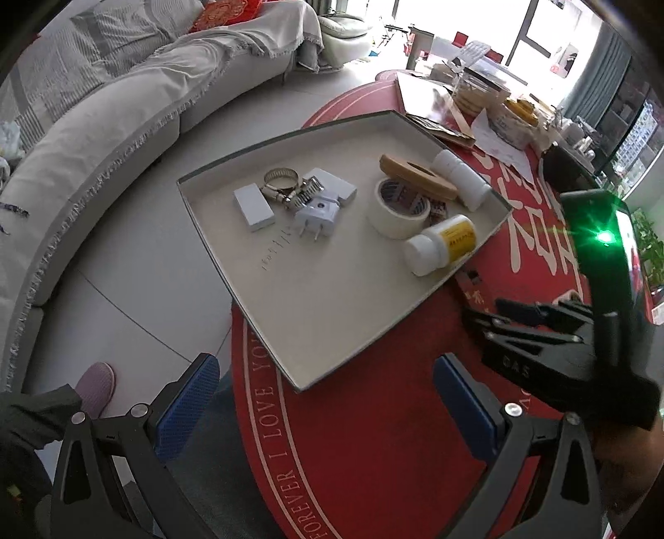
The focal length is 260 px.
- how far away is the plug near (313,216) from point (146,397)
- It comes to 25.6 in.
- how far between point (196,287) and point (357,212)
- I get 22.5 in.
- Between point (196,287) and the plug near (313,216), which is further from where the shot was taken?
- point (196,287)
- dist point (379,440) to point (321,134)?
- approx 11.8 in
- Point (321,134): how much farther than point (393,381)?
- I'd say 3.2 in.
- What's the camera depth reading for point (146,397)?
- 19.5 in from the camera.
- Compared with point (227,160), is point (379,440) closer to the camera? Reply YES or NO.
- YES
- I want to know how far point (393,381) is from point (227,160).
- About 9.4 in.
